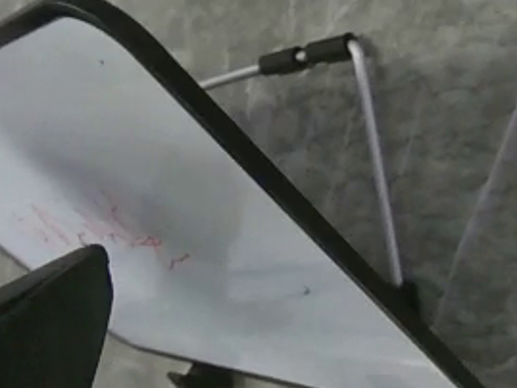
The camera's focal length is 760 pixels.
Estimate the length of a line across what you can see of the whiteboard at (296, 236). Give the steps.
Actual size ~ 16.8 cm
Edge pixels: (12, 16), (464, 365)
Size in the image = sqrt((464 - 12)**2 + (365 - 16)**2) = 571 px
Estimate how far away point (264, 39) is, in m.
0.369
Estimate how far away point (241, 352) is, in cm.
35.0
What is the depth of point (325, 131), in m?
0.349
